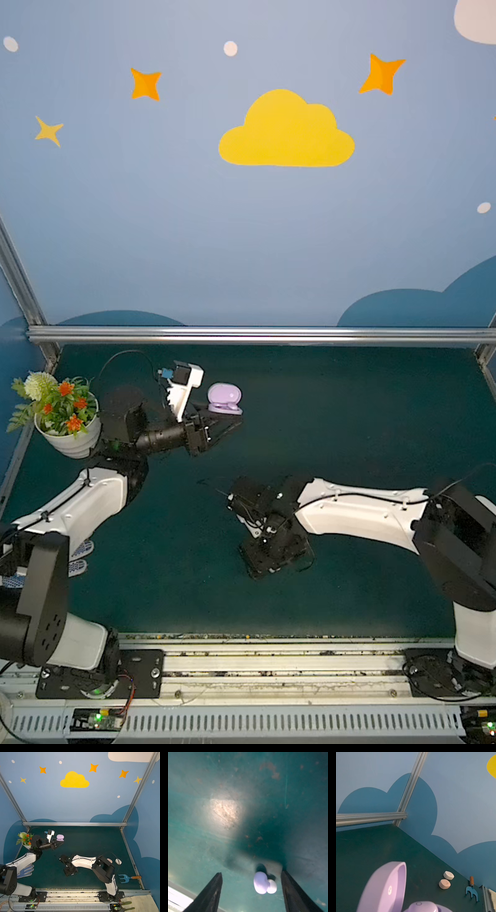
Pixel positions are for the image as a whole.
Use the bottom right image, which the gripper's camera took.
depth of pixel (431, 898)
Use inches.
The camera is 16.7 inches from pixel (431, 898).

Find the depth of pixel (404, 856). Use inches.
Approximately 22.6 inches.

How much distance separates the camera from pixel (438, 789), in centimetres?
It's 72.8 centimetres away.

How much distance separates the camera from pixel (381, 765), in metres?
It's roughly 0.554 metres from the lens.

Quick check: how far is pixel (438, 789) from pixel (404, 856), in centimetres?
Estimated: 42.3 centimetres.

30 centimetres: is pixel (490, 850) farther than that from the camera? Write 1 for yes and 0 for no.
1

